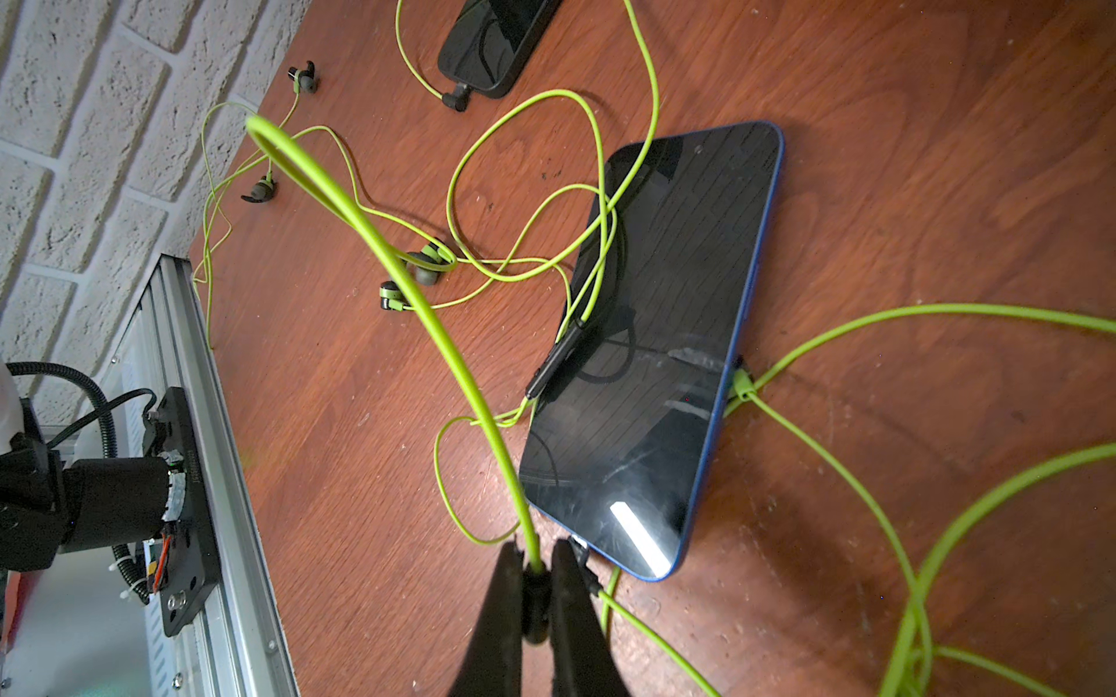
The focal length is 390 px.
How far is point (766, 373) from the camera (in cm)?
12.7
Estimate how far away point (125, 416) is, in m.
0.419
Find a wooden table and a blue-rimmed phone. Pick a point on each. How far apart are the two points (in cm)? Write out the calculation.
Wooden table: pixel (906, 180), depth: about 11.8 cm
Blue-rimmed phone: pixel (653, 337), depth: about 13.7 cm
Gap in the image plane: about 8.3 cm
Depth gap = 13.7 - 11.8 = 1.9 cm
Distance = sqrt(gap in the image plane^2 + depth gap^2) = sqrt(8.3^2 + 1.9^2) = 8.5 cm
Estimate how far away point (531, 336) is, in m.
0.179
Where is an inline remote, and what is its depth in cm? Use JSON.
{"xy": [552, 370], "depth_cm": 15.2}
